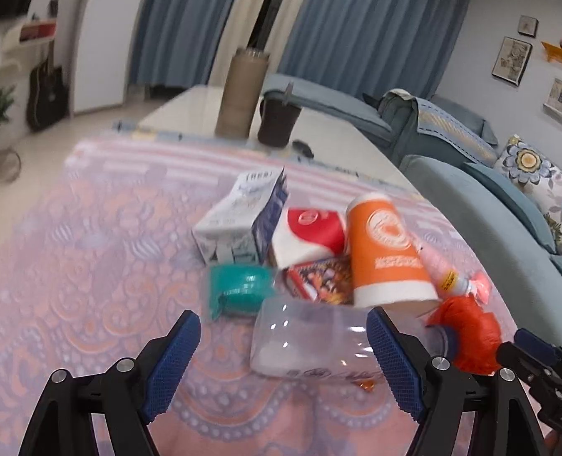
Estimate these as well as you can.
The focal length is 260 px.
Input: what is distance of the spot at (x=494, y=212) to the camera
Give it in metres. Roughly is fine.
Output: around 0.71 m
Input: How much distance separates the camera from the spot at (x=279, y=117) (metres)? Roughly is fine.
Output: around 0.47 m
Input: Depth estimate for the spot at (x=302, y=43), please. Give it in metres. Roughly is fine.
Output: around 1.75 m
Input: Give me the range from the camera to the spot at (x=423, y=370). Give it in metres. Roughly is fine.
Output: around 0.06 m
Input: Give an estimate of the distance between the spot at (x=423, y=370) and the spot at (x=73, y=290). Give it in metres. Roughly is fine.
Output: around 0.23 m
Input: Given the spot at (x=254, y=412) and the spot at (x=327, y=285), return the one farther from the camera.
Output: the spot at (x=327, y=285)
